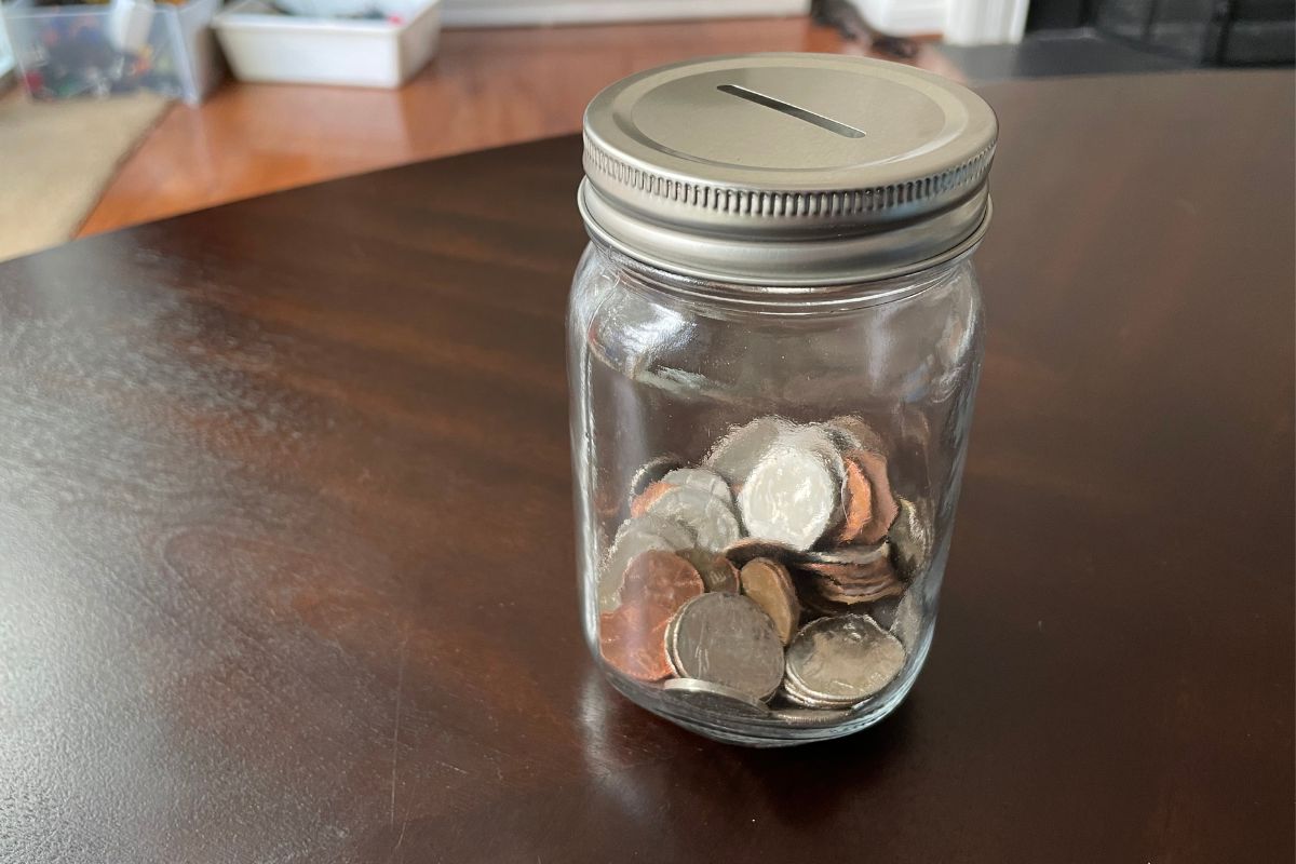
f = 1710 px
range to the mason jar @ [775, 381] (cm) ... 34.0
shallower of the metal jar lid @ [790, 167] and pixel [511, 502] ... metal jar lid @ [790, 167]
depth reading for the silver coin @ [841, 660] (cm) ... 34.0
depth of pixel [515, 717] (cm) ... 35.4
